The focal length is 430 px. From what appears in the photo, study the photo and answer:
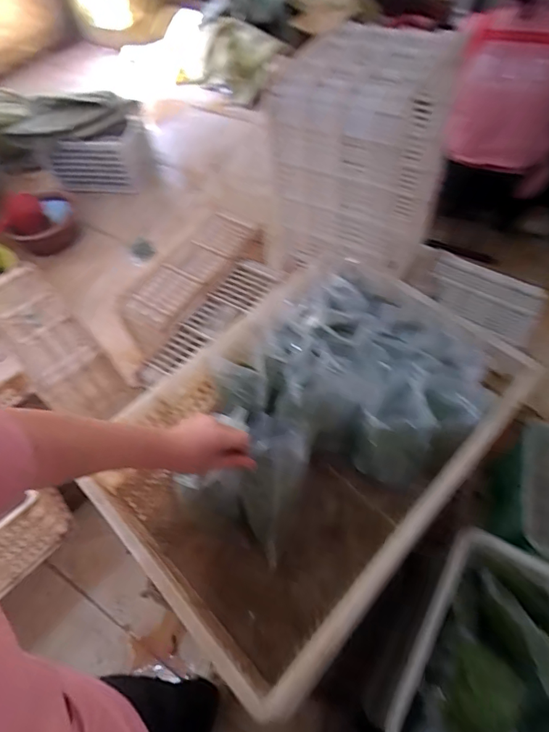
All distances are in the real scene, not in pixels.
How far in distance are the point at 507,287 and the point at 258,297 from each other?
0.717 m

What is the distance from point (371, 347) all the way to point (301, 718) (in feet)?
3.326

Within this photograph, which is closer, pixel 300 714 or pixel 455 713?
pixel 455 713

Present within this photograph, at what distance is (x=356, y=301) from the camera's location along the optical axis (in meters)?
0.800

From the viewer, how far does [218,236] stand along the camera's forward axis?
132.1 cm

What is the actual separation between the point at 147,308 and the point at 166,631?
0.935 m

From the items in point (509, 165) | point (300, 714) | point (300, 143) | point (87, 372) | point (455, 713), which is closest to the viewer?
point (455, 713)

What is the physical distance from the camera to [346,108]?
32.14 inches

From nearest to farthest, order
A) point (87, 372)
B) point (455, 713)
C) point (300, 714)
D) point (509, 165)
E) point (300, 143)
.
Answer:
1. point (455, 713)
2. point (300, 143)
3. point (87, 372)
4. point (300, 714)
5. point (509, 165)

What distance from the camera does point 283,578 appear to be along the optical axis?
71.9 cm

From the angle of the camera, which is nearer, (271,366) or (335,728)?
(271,366)

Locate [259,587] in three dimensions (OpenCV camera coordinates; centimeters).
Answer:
(-2.5, 36.6, 71.3)

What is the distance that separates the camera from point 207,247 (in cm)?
125.1

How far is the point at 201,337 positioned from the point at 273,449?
0.475 m

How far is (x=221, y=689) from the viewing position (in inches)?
44.41

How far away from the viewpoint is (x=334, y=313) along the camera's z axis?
2.596 ft

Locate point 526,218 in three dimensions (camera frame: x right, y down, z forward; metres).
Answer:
(1.165, -0.683, 1.999)

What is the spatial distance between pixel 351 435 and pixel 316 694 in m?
0.645

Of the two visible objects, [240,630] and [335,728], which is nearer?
[240,630]

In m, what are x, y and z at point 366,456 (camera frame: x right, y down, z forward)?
(0.155, 0.152, 0.726)

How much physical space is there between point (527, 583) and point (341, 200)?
794 millimetres

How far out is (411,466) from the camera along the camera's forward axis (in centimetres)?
70.6

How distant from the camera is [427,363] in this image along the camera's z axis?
2.374 feet
